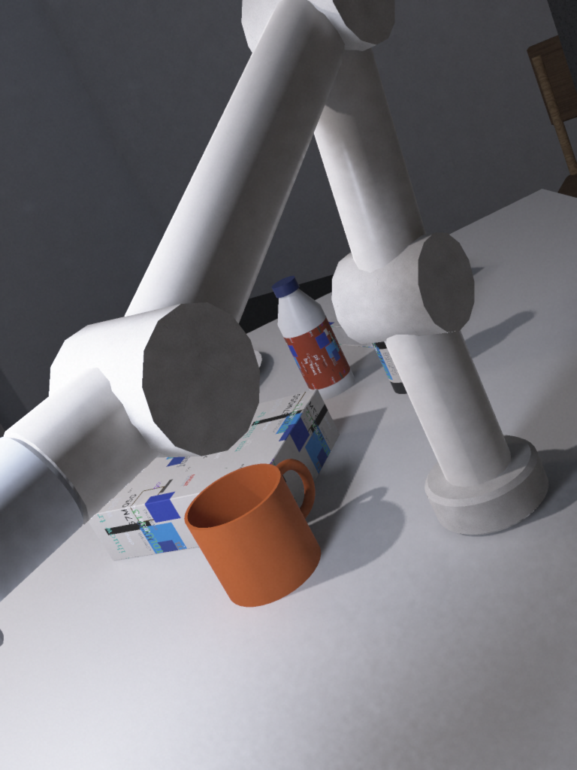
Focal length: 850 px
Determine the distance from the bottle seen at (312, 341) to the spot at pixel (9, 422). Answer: ~125.9 inches
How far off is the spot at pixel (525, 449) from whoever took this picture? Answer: ~26.1 inches
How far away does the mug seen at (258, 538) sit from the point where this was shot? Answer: ~26.6 inches
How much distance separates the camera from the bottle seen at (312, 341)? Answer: ~38.9 inches
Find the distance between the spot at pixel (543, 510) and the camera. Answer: ~25.3 inches
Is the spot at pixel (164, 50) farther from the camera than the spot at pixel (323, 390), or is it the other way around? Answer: The spot at pixel (164, 50)
